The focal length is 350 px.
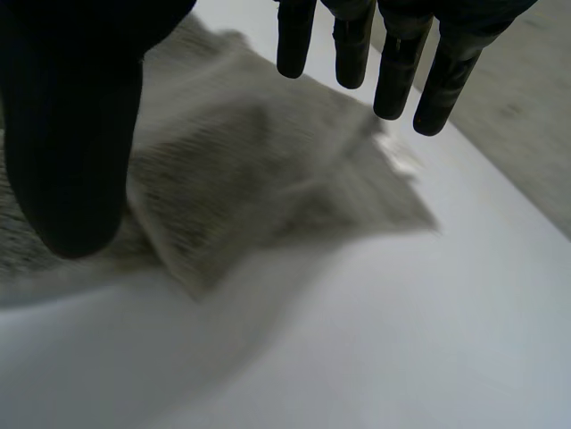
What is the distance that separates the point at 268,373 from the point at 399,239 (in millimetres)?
209

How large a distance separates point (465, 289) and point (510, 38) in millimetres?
401

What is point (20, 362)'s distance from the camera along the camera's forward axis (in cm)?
19.5

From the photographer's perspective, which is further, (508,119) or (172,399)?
(508,119)

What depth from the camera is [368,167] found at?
16.60 inches

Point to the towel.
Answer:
(251,179)

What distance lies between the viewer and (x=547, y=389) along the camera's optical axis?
1.133 feet

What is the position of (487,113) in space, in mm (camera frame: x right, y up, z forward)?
(335, 159, 569)

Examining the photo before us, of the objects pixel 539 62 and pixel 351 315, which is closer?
pixel 351 315

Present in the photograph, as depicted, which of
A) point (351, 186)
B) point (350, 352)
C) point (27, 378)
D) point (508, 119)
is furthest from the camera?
point (508, 119)

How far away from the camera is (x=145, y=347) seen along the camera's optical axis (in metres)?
0.224

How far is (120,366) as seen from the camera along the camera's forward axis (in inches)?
8.32

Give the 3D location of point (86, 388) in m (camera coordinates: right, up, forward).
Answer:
(-0.113, -0.101, 0.200)

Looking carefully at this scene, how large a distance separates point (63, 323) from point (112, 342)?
31mm

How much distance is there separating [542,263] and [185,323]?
0.477 metres

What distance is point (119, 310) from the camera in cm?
22.9

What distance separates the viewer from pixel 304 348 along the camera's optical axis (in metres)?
0.269

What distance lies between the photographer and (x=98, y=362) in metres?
0.207
